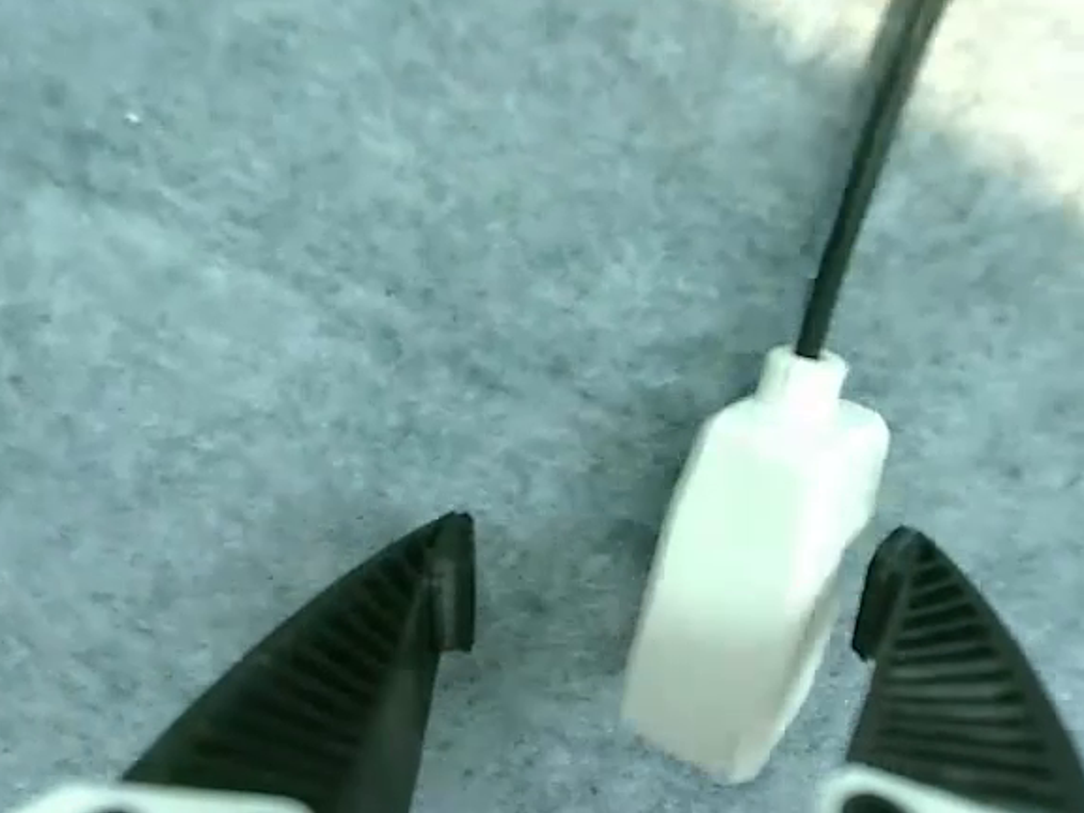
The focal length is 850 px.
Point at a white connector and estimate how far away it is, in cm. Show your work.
Pixel: (755, 574)
Edges: (683, 758), (826, 352)
Size in the image = √((826 - 683)² + (758 - 352)²) = 430 px
Physical size ≈ 6.2 cm
Depth = focal length × physical size / size in the image = 850 × 6.2 / 430 = 12.3 cm
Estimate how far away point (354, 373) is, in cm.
12.6
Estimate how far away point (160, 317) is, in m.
0.122
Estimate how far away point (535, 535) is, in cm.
13.8
